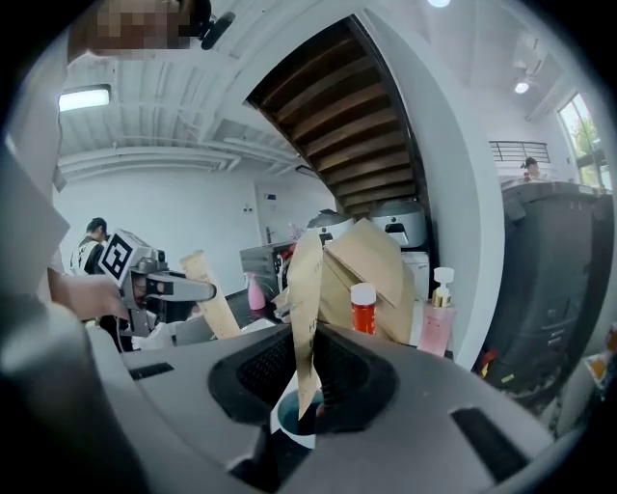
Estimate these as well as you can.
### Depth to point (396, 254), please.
About 0.590 m

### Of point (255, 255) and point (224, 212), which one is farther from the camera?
Point (224, 212)

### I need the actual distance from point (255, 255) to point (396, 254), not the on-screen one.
About 0.911 m

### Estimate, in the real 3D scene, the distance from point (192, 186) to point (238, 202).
About 0.831 m

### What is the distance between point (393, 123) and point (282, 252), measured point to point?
About 1.722 m

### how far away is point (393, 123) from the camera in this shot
About 1.116 m

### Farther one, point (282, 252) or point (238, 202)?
Point (238, 202)

